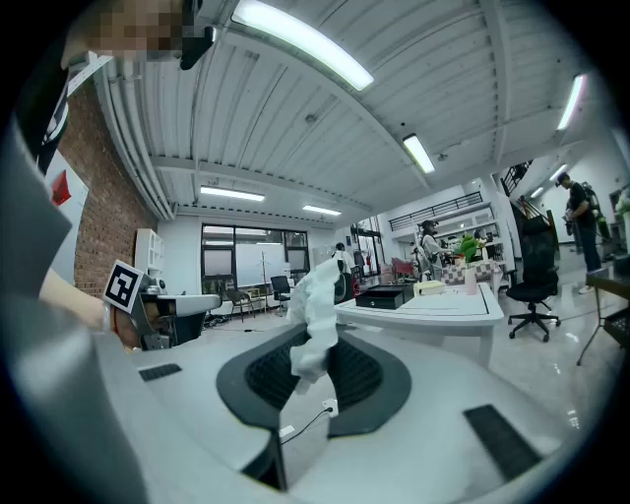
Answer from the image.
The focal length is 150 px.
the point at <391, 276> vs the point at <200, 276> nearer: point at <200, 276>
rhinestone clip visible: N
